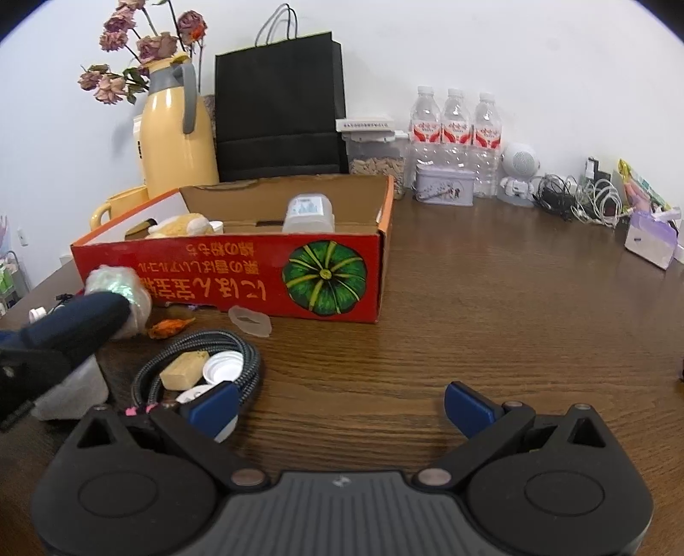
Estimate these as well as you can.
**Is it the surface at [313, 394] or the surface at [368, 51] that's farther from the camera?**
surface at [368, 51]

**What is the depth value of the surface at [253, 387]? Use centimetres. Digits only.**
17.3

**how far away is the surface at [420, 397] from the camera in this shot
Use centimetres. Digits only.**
17.6

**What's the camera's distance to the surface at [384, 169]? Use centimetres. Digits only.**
52.0

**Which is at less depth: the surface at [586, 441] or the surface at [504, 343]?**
surface at [586, 441]

